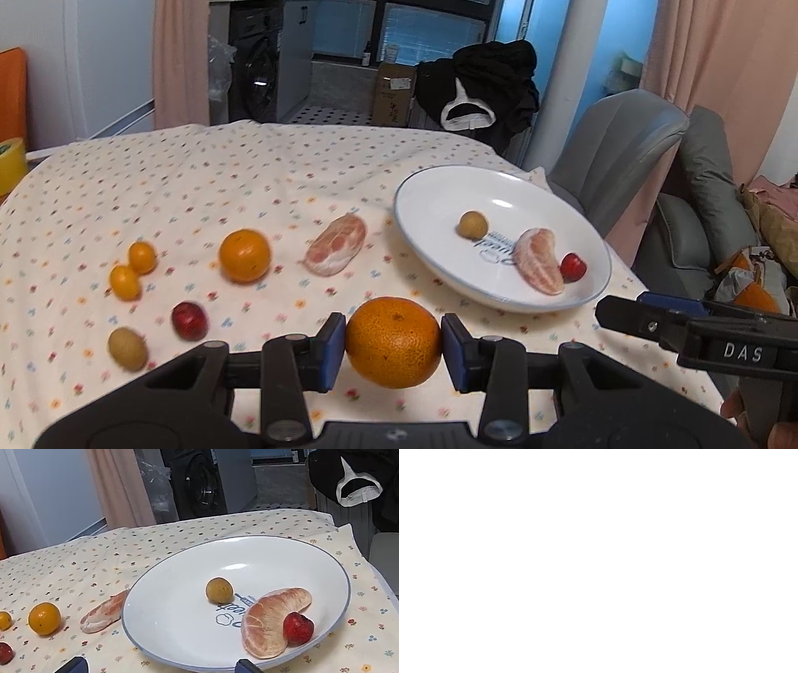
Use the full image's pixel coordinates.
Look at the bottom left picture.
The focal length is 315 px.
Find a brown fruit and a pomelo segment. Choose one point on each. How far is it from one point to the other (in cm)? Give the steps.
Brown fruit: at (219, 589), depth: about 30.4 cm
Pomelo segment: at (273, 622), depth: about 24.4 cm
Difference in the image plane: about 4.3 cm
Depth difference = 30.4 - 24.4 = 6.0 cm
Distance = sqrt(difference in the image plane^2 + depth difference^2) = sqrt(4.3^2 + 6.0^2) = 7.4 cm
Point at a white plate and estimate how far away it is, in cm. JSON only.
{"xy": [180, 614], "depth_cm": 31.6}
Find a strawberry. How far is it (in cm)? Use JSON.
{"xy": [298, 628], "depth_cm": 21.8}
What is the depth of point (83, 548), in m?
0.57
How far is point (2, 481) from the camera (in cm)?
107.5
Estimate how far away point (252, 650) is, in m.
0.23
